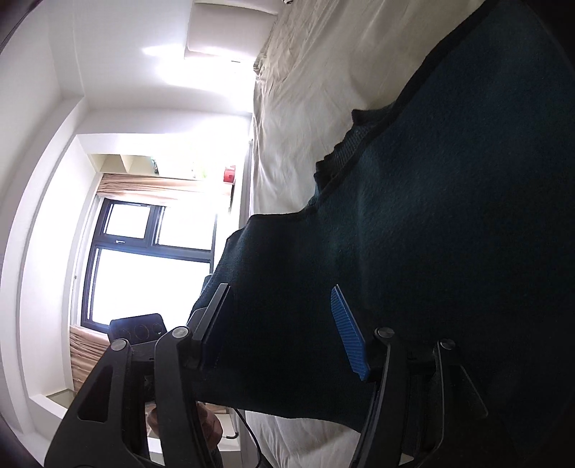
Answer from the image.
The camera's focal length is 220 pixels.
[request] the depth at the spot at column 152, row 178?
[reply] 2282 mm
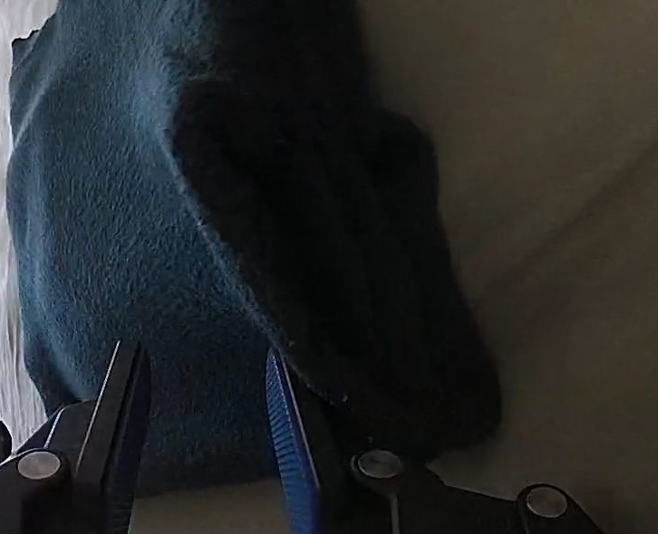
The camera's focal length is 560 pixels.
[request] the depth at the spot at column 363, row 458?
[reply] 86 mm
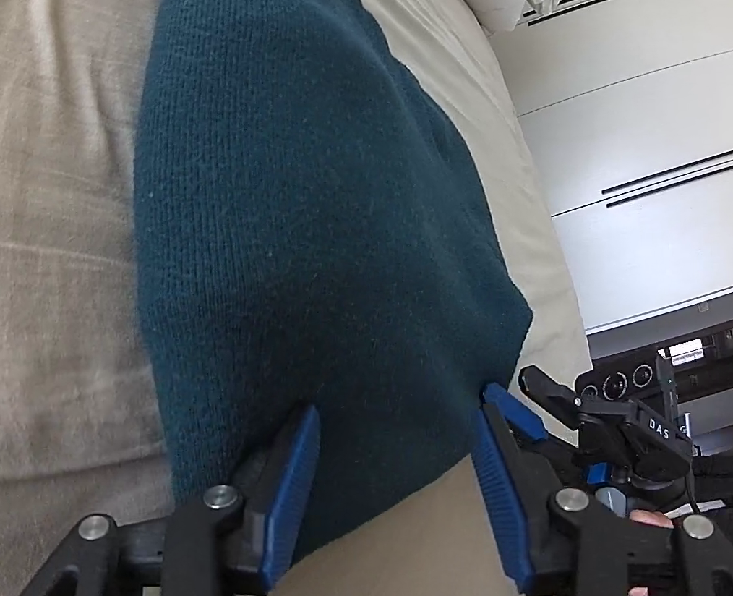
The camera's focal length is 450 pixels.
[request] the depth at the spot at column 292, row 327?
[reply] 116 mm
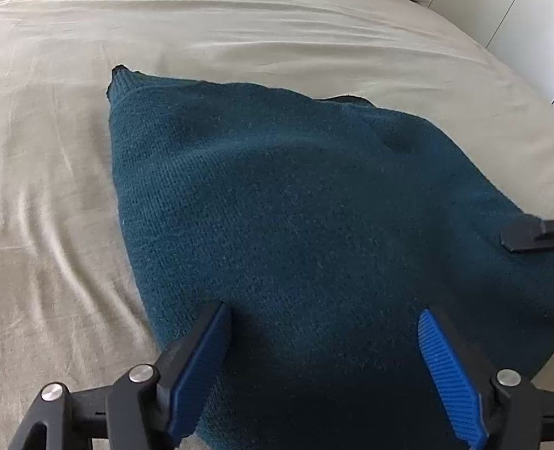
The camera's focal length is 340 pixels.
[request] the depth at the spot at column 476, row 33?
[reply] 1409 mm
